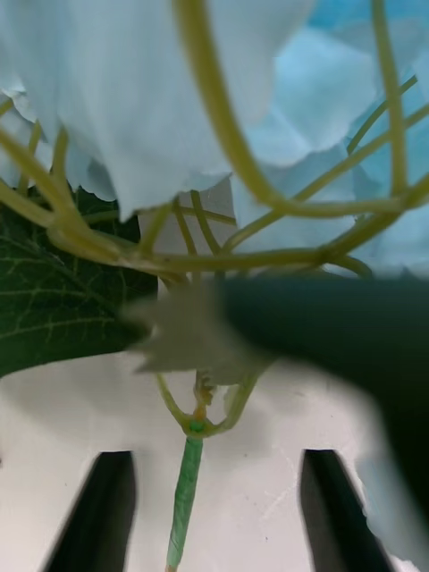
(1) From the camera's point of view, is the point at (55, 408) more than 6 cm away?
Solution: Yes
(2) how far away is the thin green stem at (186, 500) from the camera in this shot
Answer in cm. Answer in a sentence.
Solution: Seen from the camera, the thin green stem at (186, 500) lies at a depth of 12.0 cm.
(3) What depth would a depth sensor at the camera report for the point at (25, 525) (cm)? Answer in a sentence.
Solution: In camera coordinates, the point at (25, 525) has a depth of 12.8 cm.
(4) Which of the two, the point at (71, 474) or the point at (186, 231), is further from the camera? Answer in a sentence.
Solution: Ranking the point at (71, 474) and the point at (186, 231) by depth, the farther comes out as the point at (71, 474).
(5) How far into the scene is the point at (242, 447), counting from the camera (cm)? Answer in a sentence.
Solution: The range from the camera to the point at (242, 447) is 11.6 cm.
